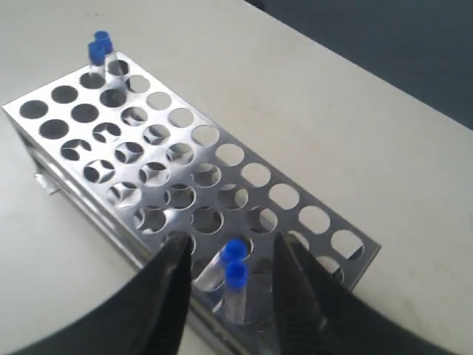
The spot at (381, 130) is 0 centimeters above the tabletop.
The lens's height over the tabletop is 30 centimeters.
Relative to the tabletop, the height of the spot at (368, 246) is 9 centimeters.
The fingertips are 18 centimeters off the tabletop.
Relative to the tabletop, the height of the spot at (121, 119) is 8 centimeters.
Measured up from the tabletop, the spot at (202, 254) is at 8 centimeters.
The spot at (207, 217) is 7 centimeters above the tabletop.
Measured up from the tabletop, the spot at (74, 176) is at 8 centimeters.
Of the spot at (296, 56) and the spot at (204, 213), the spot at (296, 56) is lower.
